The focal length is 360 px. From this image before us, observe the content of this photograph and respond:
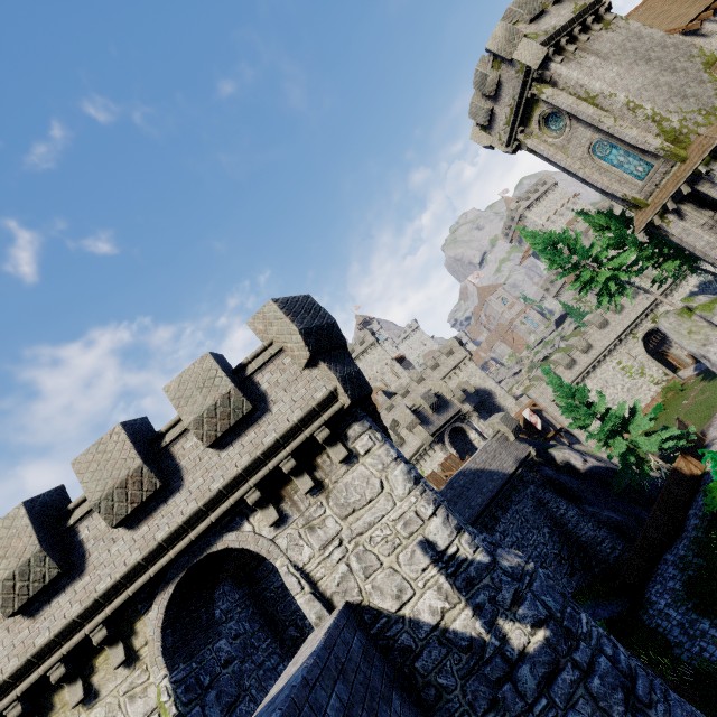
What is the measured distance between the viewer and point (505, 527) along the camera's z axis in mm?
22953

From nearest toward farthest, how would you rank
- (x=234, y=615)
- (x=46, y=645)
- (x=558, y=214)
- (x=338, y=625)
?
(x=338, y=625) < (x=46, y=645) < (x=234, y=615) < (x=558, y=214)

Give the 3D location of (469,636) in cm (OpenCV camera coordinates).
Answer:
(209, 521, 671)

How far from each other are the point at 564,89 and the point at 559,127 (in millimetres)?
2360

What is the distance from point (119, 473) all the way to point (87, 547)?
1788mm

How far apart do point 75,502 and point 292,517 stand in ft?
16.6

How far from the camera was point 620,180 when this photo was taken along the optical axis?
23.1 m

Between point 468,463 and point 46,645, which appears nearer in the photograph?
point 46,645

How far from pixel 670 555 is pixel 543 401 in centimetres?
2498

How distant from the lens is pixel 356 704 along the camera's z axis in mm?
4750

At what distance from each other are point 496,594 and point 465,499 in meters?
17.2

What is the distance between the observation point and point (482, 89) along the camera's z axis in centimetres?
2502

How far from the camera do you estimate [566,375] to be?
1726 inches

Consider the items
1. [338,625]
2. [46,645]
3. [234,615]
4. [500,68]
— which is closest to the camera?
[338,625]

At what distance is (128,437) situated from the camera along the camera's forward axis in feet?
26.3

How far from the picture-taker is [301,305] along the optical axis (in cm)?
909

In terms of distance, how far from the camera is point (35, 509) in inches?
313

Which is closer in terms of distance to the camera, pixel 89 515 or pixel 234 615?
pixel 89 515

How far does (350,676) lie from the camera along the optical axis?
5125 mm

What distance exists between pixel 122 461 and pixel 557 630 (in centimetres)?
924

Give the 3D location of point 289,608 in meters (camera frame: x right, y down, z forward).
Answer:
(-2.75, 9.98, 14.29)

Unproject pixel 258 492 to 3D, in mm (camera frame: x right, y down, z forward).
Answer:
(-2188, 2922, 7824)

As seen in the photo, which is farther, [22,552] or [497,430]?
[497,430]
